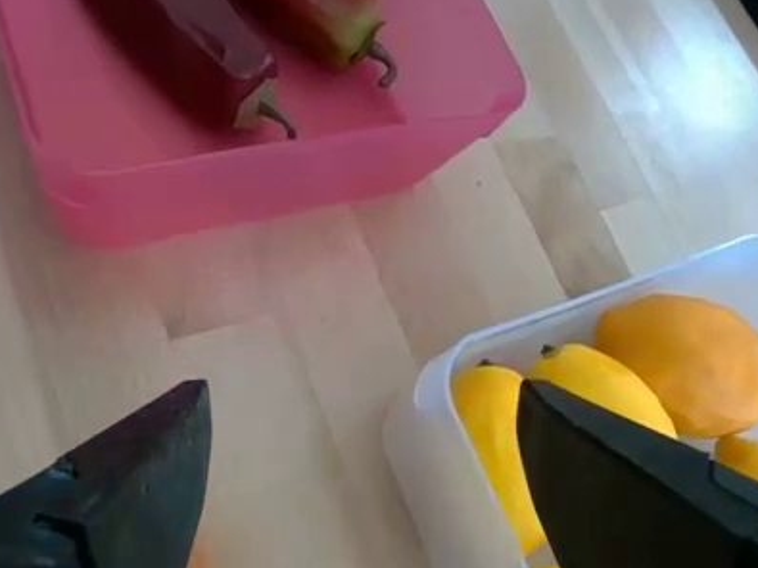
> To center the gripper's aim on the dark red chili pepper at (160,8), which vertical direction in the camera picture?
Up.
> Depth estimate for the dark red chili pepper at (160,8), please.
About 24.9 cm.
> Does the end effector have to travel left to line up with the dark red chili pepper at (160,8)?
Yes.
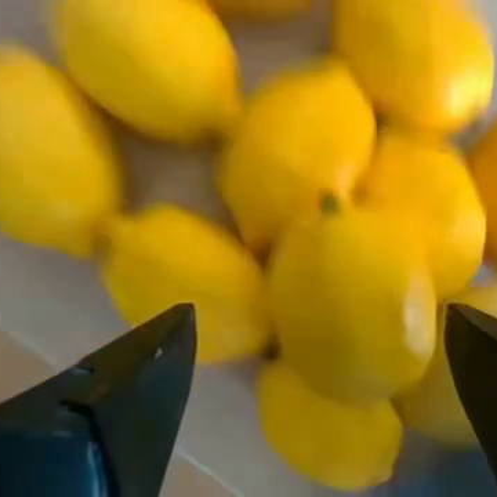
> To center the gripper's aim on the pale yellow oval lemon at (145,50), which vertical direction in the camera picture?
Up.
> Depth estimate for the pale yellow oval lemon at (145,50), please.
About 13.7 cm.
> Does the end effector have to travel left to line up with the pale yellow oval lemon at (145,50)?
Yes.
